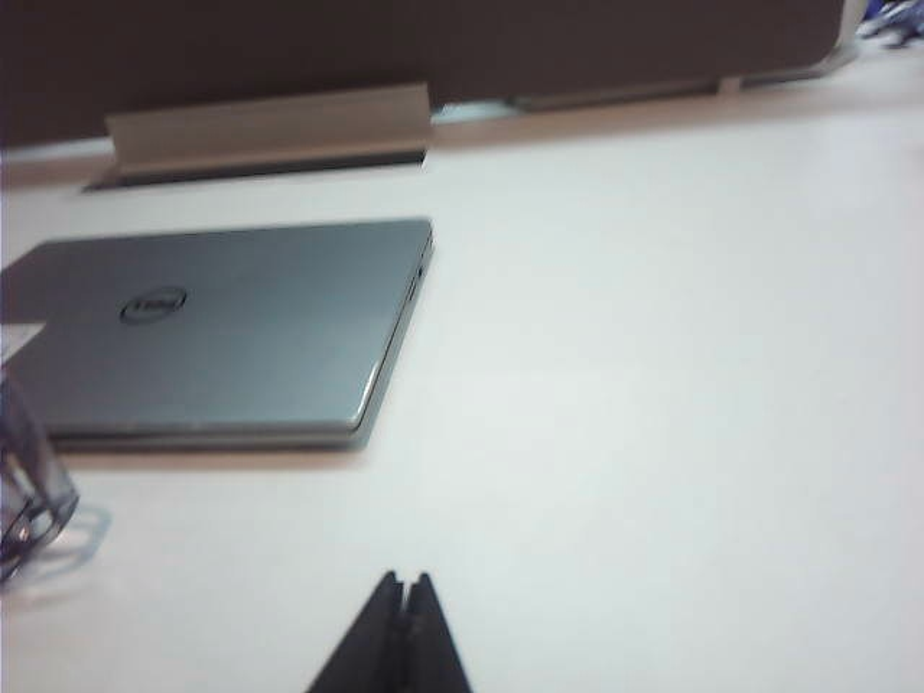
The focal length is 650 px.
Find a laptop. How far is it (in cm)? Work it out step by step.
Location: (251, 338)
Edges: (16, 353), (403, 331)
Span in pixels = √((403 - 16)² + (353 - 331)²) = 388 px
Actual span ≈ 23.0 cm
Depth = focal length × actual span / span in pixels = 650 × 23.0 / 388 = 38.5 cm
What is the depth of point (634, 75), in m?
0.701
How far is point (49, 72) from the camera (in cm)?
75.1
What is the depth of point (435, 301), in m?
0.424
